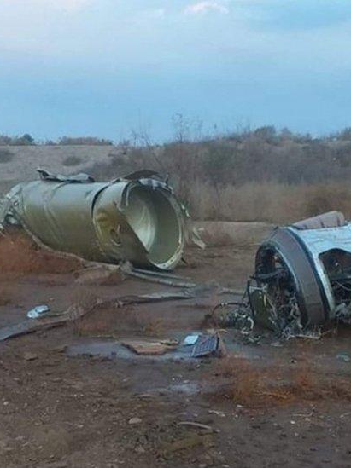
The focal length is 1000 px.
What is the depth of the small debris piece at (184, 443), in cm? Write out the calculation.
Opposite edges: (162, 450), (213, 438)
True span ~ 33.6 cm
Apparent span = sqrt((213 - 162)**2 + (450 - 438)**2) = 52 px
Depth = focal length * true span / apparent span = 1000 * 33.6 / 52 = 646.2 cm
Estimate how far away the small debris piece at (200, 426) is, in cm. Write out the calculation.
Opposite edges: (178, 422), (217, 432)
True span ~ 27.4 cm
Apparent span = sqrt((217 - 178)**2 + (432 - 422)**2) = 40 px
Depth = focal length * true span / apparent span = 1000 * 27.4 / 40 = 685.0 cm
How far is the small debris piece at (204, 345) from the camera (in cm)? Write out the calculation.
Opposite edges: (191, 346), (220, 346)
True span ~ 26.8 cm
Apparent span = 220 - 191 = 29 px
Depth = focal length * true span / apparent span = 1000 * 26.8 / 29 = 924.1 cm
